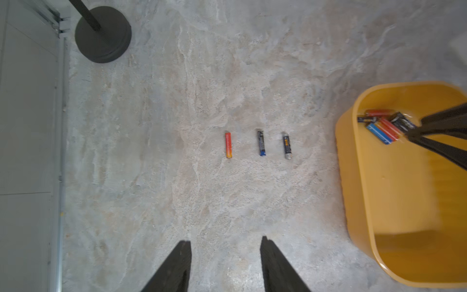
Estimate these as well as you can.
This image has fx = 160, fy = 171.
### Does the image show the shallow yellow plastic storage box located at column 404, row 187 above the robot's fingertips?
Yes.

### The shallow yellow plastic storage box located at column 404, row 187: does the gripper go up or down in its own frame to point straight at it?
Shift down.

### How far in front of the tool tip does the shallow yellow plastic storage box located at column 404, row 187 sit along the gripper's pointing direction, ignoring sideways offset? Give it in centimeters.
Approximately 14.7 centimeters.

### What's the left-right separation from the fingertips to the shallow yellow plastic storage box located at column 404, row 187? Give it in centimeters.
Looks like 28.5 centimeters to the right.

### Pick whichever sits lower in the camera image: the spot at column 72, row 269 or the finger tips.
The spot at column 72, row 269 is lower in the camera image.

